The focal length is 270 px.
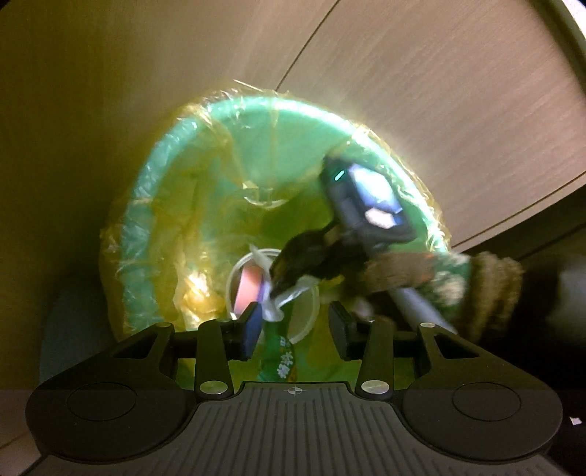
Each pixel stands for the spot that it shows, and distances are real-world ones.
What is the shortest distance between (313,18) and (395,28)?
0.254 feet

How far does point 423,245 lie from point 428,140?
0.122m

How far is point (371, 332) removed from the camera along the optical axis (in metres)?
0.088

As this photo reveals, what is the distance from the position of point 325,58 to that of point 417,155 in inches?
6.21

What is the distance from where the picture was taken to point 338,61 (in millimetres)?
235

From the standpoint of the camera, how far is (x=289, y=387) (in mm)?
62

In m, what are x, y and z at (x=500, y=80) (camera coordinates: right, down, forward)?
(0.209, -0.159, 0.181)

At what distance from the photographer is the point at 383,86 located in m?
0.245

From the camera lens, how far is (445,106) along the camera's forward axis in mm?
234

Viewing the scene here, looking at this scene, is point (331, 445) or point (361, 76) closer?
point (331, 445)

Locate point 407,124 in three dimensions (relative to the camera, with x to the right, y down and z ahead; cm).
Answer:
(12.8, -12.9, 27.2)

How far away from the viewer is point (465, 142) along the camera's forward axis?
0.850 feet

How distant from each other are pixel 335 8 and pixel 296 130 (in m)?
0.137

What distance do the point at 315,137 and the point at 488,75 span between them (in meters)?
0.203

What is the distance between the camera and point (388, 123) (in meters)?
0.280

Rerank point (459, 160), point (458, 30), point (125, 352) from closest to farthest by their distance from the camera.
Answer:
point (125, 352) → point (458, 30) → point (459, 160)

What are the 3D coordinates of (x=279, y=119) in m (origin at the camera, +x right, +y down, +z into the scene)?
(-0.013, -0.118, 0.255)

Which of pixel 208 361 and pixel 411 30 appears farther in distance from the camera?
pixel 411 30

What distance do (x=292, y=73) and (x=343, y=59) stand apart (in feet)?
0.195

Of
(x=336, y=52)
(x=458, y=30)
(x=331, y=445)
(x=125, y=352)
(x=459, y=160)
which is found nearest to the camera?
(x=331, y=445)

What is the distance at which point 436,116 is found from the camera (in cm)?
25.0

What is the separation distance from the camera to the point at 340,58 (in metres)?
0.232

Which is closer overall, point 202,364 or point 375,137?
point 202,364
